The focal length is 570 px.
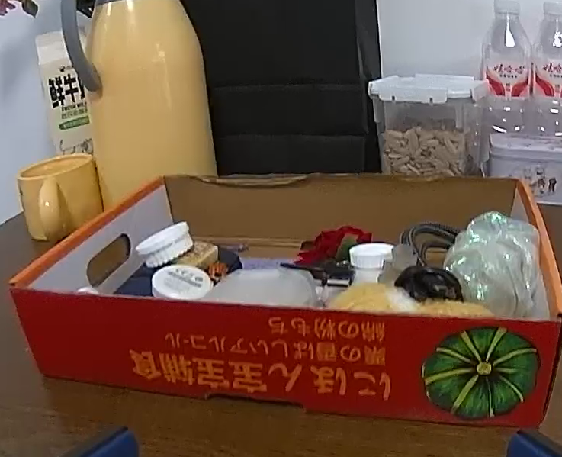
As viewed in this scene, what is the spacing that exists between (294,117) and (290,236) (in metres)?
0.208

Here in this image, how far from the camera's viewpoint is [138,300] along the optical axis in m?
0.301

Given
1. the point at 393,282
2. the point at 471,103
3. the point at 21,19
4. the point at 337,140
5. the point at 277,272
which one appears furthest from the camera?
the point at 21,19

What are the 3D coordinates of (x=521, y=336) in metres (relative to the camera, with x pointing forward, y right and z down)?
(0.246, 0.113, 0.049)

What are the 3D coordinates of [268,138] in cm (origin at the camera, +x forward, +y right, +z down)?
(69.3, -1.6, -11.1)

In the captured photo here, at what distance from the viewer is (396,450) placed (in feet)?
0.881

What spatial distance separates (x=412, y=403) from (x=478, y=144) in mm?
411

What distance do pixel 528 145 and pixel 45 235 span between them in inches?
21.67

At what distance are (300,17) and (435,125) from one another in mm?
198

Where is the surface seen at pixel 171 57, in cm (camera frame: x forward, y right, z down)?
(58.1, -11.7, -18.4)

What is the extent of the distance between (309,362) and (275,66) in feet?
1.496

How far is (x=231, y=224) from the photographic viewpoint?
0.530m

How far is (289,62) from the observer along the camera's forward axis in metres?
0.651

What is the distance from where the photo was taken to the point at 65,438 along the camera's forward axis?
300 millimetres

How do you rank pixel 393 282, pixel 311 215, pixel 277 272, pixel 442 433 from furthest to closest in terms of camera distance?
pixel 311 215 > pixel 277 272 > pixel 393 282 > pixel 442 433

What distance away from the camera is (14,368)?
14.76 inches

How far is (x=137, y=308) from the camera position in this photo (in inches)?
11.96

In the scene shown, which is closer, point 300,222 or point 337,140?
point 300,222

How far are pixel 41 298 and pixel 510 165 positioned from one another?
1.583 ft

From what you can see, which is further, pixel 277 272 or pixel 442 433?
pixel 277 272

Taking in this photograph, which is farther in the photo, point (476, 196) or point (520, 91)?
point (520, 91)

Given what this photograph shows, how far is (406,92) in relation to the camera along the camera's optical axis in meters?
0.591

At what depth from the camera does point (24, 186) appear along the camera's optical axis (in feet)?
1.961
